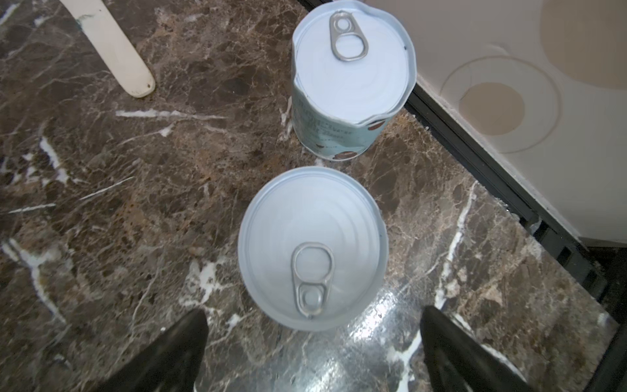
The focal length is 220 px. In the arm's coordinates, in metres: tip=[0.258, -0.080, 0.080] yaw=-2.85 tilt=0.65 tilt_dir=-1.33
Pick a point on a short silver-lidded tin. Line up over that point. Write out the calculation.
Short silver-lidded tin: at (313, 249)
Where the gripper would land: (309, 310)
Error right in the picture ≈ 0.001 m
Error up in the picture ≈ 0.027 m
Picture right, in the arm's axes = (cos(yaw), sin(yaw)) = (cos(-2.85), sin(-2.85)) = (-0.958, -0.287)
Picture up, in the arm's axes = (-sin(yaw), cos(yaw)) = (0.287, -0.958)
Move = error right × picture right + error up × picture up = 0.001 × (-0.958, -0.287) + 0.027 × (0.287, -0.958) = (0.007, -0.026) m
Goal = tip + move = (0.258, -0.080) + (0.007, -0.026) = (0.265, -0.106) m
Distance to move = √(0.007² + (-0.026)²) = 0.027 m
Lined up already (within 0.02 m)? 0.027 ≥ 0.02, so no
